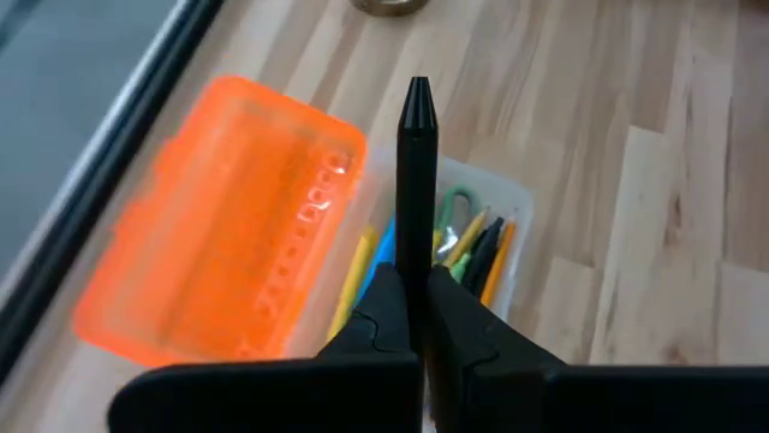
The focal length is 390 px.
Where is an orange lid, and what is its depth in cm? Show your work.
Location: (209, 266)
Edges: (136, 194), (315, 278)
Span in the image = √((315 - 136)² + (278 - 194)²) = 198 px
Physical span ≈ 15.3 cm
Depth = focal length × physical span / span in the image = 390 × 15.3 / 198 = 30.1 cm
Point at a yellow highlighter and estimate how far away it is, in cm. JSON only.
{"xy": [367, 244], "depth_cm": 30.4}
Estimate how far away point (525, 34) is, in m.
0.39
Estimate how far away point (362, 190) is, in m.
0.31
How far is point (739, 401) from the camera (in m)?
0.04
